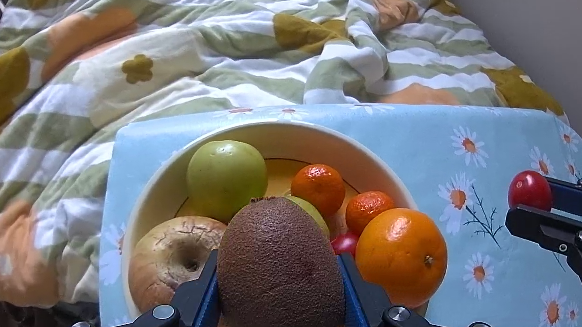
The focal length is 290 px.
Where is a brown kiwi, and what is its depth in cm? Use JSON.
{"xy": [277, 269], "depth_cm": 9.2}
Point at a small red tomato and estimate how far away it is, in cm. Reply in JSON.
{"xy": [531, 188], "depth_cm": 11.3}
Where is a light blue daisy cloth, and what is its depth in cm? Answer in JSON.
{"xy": [457, 158], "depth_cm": 26.0}
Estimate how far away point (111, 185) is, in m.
0.218
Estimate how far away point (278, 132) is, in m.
0.216
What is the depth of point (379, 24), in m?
0.659
